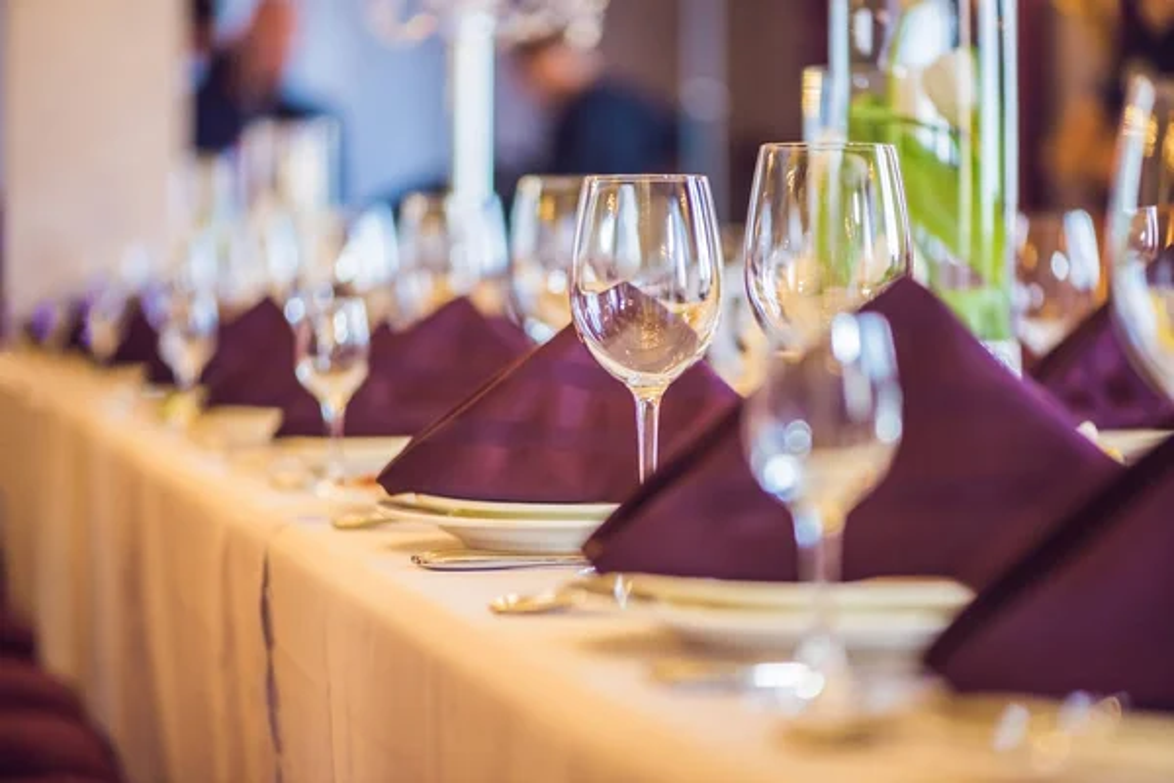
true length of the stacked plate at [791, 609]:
18 centimetres
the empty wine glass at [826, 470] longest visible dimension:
18 centimetres
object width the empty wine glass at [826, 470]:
6 centimetres
